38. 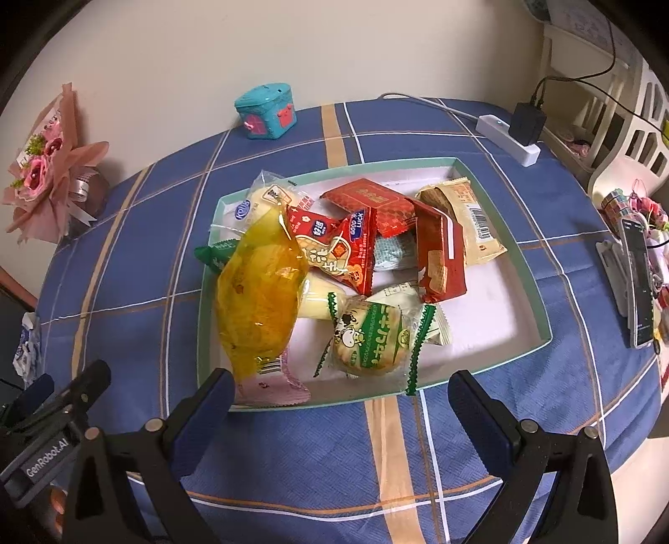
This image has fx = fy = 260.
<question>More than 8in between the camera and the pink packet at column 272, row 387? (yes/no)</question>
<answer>no</answer>
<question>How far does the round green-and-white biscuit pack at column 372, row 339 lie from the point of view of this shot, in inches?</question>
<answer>The round green-and-white biscuit pack at column 372, row 339 sits about 6.5in away.</answer>
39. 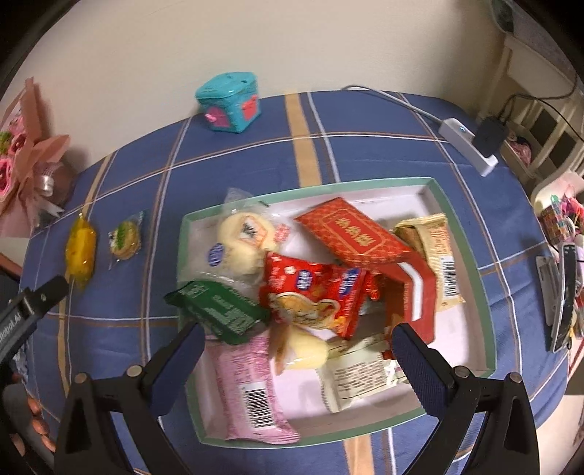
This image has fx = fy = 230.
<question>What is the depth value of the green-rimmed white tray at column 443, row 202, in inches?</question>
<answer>8.3in.</answer>
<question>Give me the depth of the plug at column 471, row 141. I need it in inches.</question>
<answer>The camera is 9.7in from the plug at column 471, row 141.</answer>
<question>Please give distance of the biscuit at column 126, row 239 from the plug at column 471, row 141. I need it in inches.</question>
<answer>Roughly 21.0in in a straight line.</answer>
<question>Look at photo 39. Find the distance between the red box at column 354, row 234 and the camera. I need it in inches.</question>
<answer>Looks like 7.5in.</answer>
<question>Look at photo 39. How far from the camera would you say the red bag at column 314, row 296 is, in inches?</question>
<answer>Its depth is about 6.5in.</answer>
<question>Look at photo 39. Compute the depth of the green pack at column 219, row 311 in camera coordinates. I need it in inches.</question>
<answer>Roughly 6.5in.</answer>
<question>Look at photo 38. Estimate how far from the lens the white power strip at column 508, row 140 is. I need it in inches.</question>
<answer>Roughly 11.3in from the viewpoint.</answer>
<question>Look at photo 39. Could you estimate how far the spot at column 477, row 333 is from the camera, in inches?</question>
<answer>Roughly 6.6in from the viewpoint.</answer>
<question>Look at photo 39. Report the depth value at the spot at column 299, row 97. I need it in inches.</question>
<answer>Its depth is about 13.6in.</answer>
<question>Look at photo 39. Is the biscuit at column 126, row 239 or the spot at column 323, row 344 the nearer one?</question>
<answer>Should be the spot at column 323, row 344.</answer>
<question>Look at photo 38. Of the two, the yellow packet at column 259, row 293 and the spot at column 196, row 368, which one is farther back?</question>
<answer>The more distant is the spot at column 196, row 368.</answer>
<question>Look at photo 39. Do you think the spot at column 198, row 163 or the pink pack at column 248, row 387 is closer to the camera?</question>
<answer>The pink pack at column 248, row 387 is in front.</answer>
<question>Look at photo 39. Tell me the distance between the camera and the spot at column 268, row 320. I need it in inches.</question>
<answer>7.1in from the camera.</answer>
